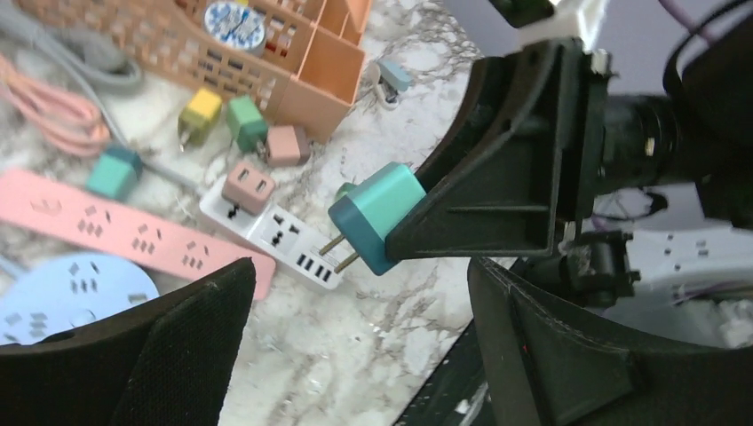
[request] If this photo were printed across a two-page spread, which page would the teal plug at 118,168 be on, left or right?
A: left
B: right
[reply] A: left
[request] Measuring distance in pixels from the image's bottom edge, which of the white power strip at 273,232 or the teal plug is closer?
A: the white power strip
B: the teal plug
[reply] A: the white power strip
[request] From the camera's view, the space between the teal plug and the white power strip at 273,232 lies on which side of the teal plug, right or left?
A: left
B: right
[reply] B: right
[request] If the pink power strip at 45,206 stays put and the white power strip at 273,232 is nudged so they separate, which way is the white power strip at 273,232 nudged, left or right, as the camera sees it?
A: right
B: left
[reply] A: right
[request] Which side of the photo, bottom or top, should a crop start from so that the teal plug disappears before the white power strip at 273,232?
A: top
B: bottom
[reply] A: top
